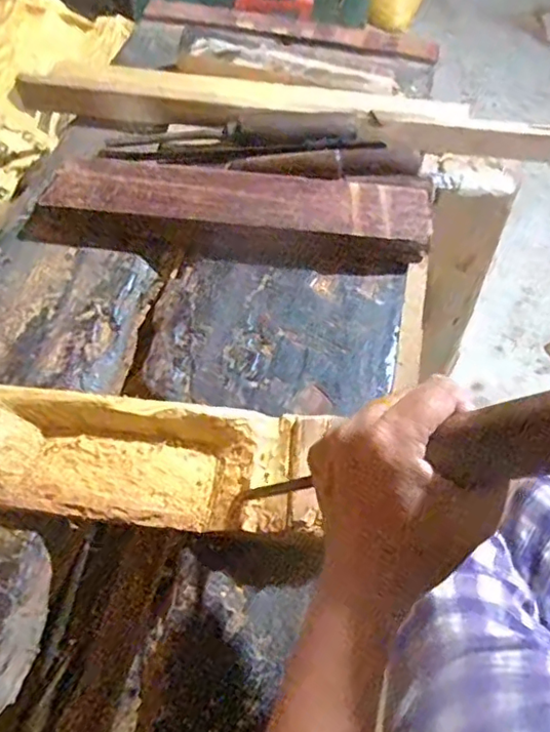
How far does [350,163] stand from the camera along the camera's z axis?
0.571m

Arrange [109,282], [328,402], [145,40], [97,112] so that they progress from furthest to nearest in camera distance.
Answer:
[145,40] > [97,112] > [109,282] > [328,402]

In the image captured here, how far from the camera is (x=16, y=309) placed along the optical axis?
1.697 feet

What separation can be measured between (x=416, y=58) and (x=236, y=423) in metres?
0.576

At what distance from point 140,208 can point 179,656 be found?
376 millimetres

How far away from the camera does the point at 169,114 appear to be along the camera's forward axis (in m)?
0.641

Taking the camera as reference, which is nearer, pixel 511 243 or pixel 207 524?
pixel 207 524

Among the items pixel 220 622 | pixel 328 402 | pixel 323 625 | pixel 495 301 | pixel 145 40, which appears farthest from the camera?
pixel 495 301

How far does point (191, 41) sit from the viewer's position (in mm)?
675

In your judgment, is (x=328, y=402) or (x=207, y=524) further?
(x=328, y=402)

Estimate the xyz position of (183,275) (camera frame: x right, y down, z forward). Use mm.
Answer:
(-87, -86, 546)

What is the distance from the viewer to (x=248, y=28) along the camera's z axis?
75.3cm

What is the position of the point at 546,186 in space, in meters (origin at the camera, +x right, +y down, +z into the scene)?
(0.766, -0.508, 1.636)

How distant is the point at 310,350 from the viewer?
0.501 metres

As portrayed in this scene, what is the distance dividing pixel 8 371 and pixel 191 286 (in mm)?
172

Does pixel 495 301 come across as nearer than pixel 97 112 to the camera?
No

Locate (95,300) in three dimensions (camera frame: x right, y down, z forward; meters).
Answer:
(-0.162, -0.059, 0.523)

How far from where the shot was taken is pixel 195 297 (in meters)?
0.528

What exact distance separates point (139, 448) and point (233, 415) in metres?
0.076

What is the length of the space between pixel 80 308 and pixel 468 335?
1.069 meters

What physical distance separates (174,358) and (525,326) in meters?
1.143

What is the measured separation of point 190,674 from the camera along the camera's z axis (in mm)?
369

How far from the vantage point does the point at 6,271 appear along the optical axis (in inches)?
21.13
